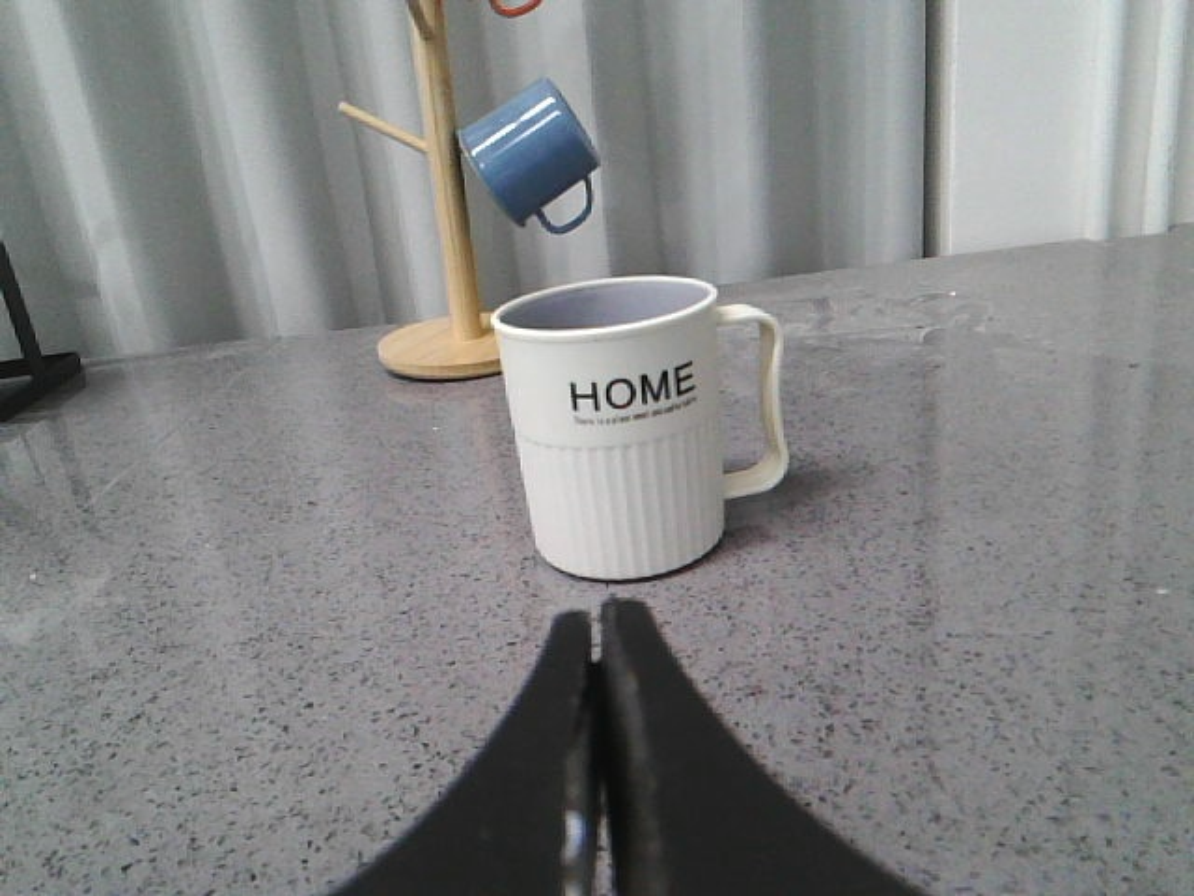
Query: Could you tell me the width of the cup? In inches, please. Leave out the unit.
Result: 4.1
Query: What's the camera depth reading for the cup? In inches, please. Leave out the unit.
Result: 12.3
